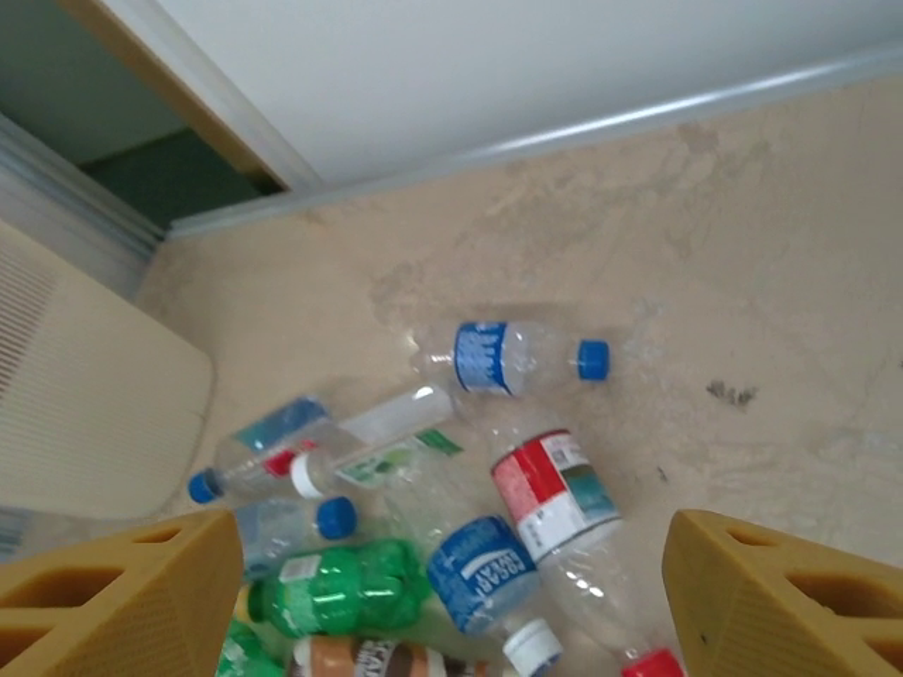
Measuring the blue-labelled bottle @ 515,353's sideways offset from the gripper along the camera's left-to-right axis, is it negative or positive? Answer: positive
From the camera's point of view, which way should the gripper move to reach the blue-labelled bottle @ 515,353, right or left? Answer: right
